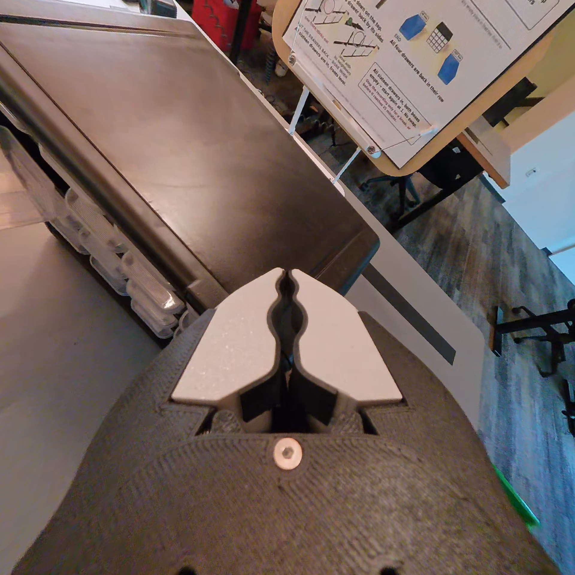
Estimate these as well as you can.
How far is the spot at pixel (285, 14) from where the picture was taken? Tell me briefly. The range from the camera to the spot at pixel (285, 14) is 14.8 inches.
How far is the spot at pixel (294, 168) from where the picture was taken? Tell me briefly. The range from the camera to the spot at pixel (294, 168) is 7.6 inches.
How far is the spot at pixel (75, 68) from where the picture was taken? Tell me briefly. The range from the camera to the spot at pixel (75, 68) is 5.4 inches.
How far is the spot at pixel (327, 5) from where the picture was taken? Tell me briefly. The range from the camera to the spot at pixel (327, 5) is 13.8 inches.
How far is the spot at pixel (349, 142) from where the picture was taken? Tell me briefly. The range from the camera to the spot at pixel (349, 142) is 88.0 inches.
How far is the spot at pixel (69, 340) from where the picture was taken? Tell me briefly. The range from the camera to the spot at pixel (69, 340) is 10.1 inches.
